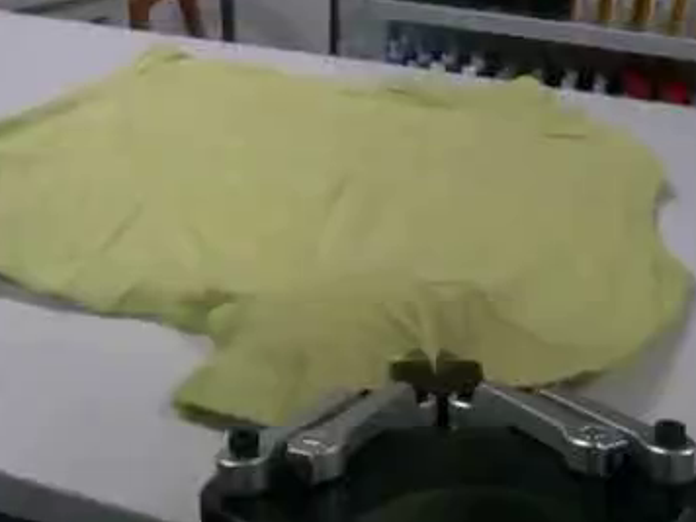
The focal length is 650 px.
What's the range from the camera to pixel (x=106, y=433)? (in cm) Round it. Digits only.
27
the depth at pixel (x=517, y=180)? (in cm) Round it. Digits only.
47
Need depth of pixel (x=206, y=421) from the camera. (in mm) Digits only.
279
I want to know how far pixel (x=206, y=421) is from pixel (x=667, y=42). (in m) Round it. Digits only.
1.28
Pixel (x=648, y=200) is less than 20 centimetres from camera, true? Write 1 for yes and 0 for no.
0
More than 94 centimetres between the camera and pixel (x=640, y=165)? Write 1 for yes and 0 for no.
0
